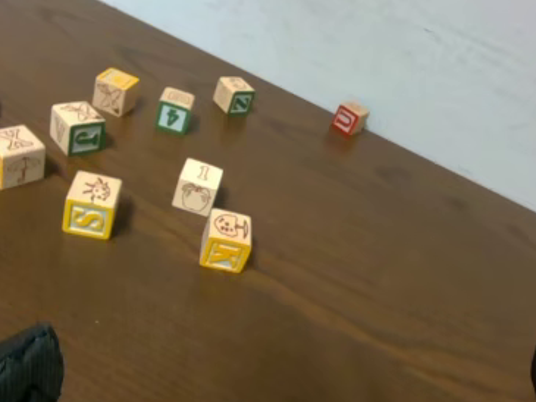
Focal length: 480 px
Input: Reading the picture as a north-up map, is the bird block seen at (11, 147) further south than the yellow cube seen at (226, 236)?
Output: no
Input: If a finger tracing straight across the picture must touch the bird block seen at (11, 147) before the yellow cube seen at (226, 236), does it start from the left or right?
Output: left
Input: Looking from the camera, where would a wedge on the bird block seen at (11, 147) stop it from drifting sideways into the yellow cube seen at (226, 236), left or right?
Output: right
